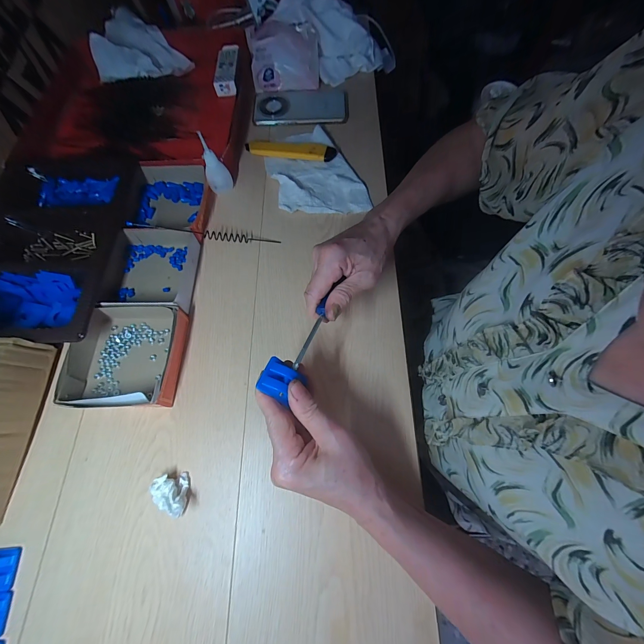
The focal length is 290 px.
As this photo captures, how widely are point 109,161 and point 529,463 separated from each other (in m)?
0.680

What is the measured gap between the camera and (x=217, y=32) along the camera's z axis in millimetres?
577

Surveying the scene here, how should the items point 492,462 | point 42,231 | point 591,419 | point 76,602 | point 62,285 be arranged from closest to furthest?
1. point 591,419
2. point 492,462
3. point 76,602
4. point 62,285
5. point 42,231

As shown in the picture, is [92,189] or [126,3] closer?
[92,189]

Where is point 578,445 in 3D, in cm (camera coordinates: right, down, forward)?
(16.7, 8.0, 19.2)

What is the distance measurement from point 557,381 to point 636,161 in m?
0.157

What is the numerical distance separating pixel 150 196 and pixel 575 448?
1.924ft

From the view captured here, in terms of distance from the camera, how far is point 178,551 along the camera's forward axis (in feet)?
0.982

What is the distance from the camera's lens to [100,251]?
1.424ft

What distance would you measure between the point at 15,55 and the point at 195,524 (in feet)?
2.451

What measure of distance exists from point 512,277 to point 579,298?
0.061m

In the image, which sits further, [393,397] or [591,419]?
[393,397]

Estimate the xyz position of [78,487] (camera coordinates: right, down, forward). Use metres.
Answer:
(-0.266, 0.180, 0.322)

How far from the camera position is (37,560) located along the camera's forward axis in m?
0.300

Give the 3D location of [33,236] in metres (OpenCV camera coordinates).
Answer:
(-0.430, -0.128, 0.439)

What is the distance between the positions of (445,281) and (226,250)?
0.940 metres

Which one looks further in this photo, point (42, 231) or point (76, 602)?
point (42, 231)

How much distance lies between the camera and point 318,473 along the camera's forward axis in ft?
0.791

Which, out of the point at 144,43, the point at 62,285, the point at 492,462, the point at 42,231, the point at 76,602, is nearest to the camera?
the point at 492,462

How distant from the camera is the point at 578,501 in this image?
192 millimetres

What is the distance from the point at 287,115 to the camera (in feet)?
1.694

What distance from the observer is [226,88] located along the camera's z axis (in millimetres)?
530

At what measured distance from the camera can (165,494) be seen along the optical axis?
11.84 inches
